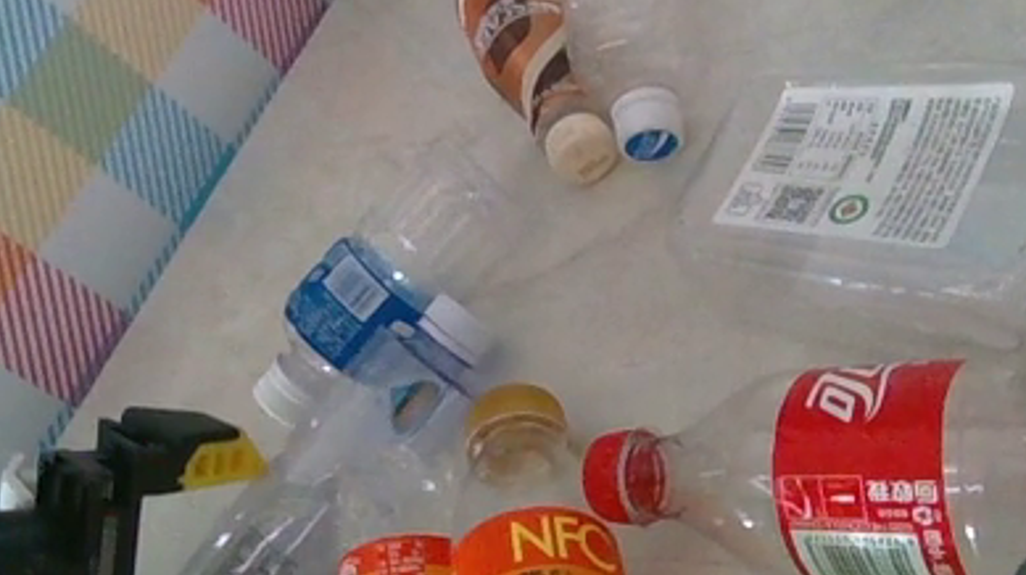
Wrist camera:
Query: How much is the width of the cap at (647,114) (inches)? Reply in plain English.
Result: The cap at (647,114) measures 1.2 in across.
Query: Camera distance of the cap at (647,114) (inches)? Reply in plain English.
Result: The cap at (647,114) is at a depth of 18.2 in.
